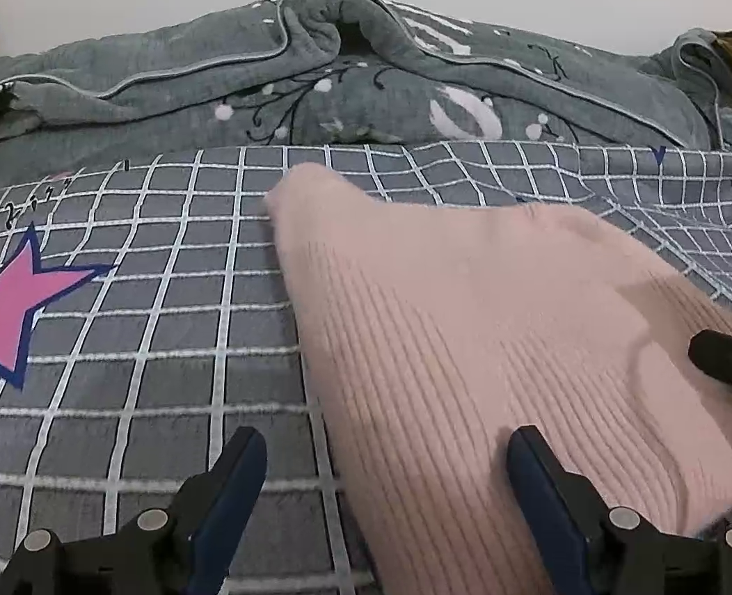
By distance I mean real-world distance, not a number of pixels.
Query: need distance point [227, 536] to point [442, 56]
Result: 0.525m
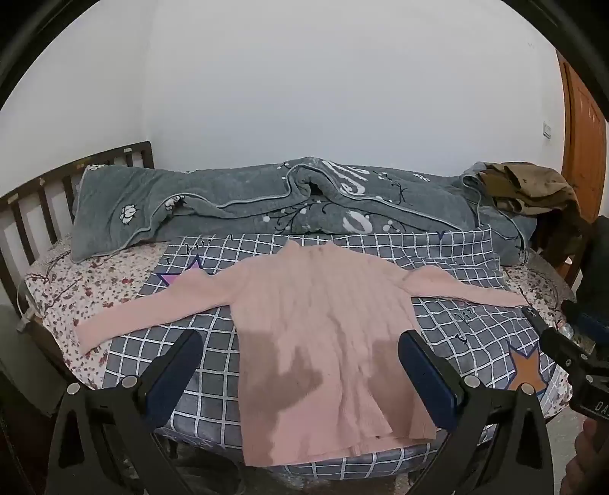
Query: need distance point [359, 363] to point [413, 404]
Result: 0.108m
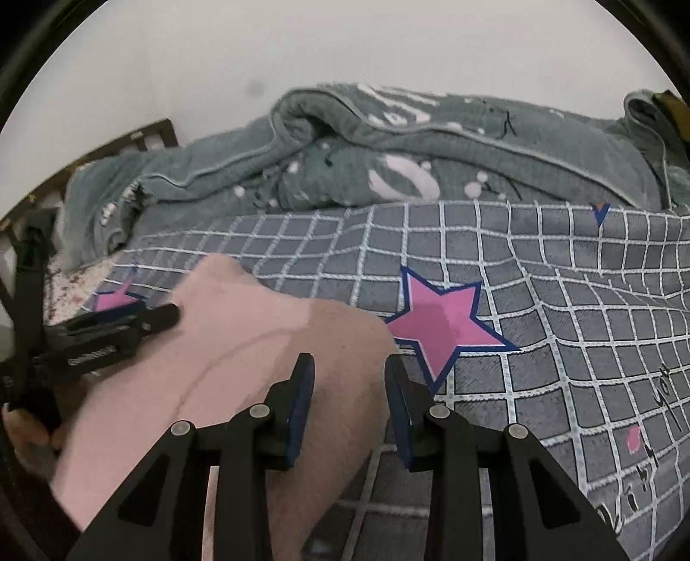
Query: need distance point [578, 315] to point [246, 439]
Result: 0.261m
